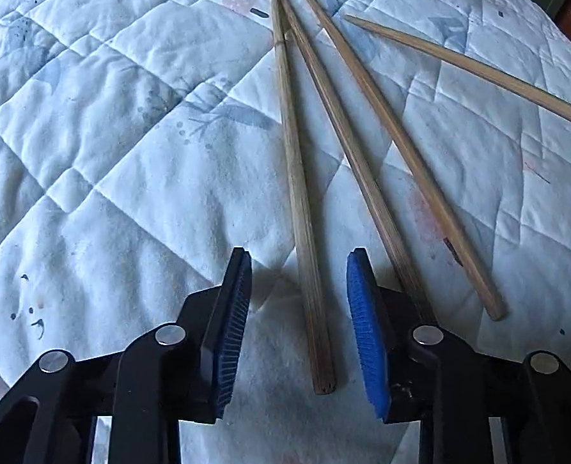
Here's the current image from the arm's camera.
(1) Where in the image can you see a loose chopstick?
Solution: (296,156)
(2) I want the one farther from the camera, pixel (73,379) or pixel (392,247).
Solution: pixel (392,247)
